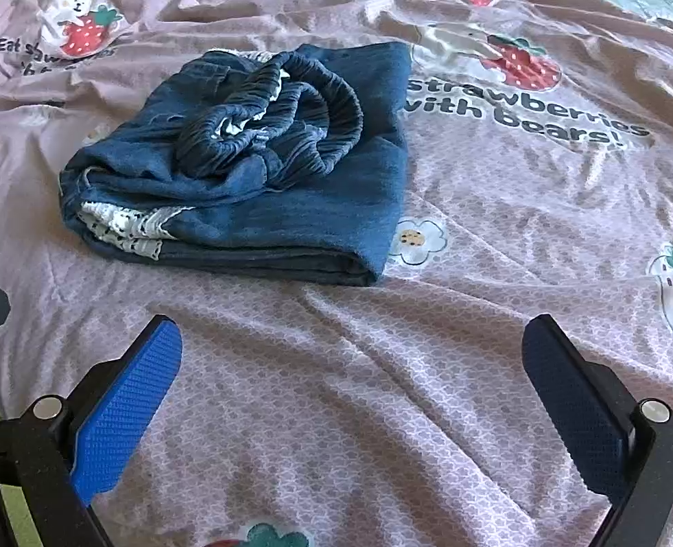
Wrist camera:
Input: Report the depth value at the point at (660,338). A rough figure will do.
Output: Its depth is about 15 centimeters.
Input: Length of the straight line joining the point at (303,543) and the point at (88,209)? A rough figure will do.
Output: It's about 19 centimeters.
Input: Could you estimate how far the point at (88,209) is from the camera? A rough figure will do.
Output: The depth is 20 centimeters.
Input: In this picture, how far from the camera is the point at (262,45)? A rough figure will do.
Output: It's roughly 38 centimeters from the lens.
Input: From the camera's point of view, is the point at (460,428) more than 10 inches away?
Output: No
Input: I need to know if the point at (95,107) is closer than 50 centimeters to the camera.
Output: Yes
